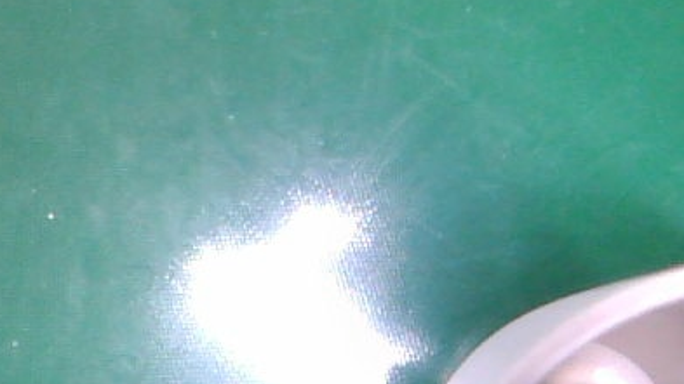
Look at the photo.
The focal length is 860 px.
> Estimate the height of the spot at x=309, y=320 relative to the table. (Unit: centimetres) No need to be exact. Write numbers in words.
Zero centimetres
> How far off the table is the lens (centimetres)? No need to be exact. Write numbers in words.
Twenty centimetres
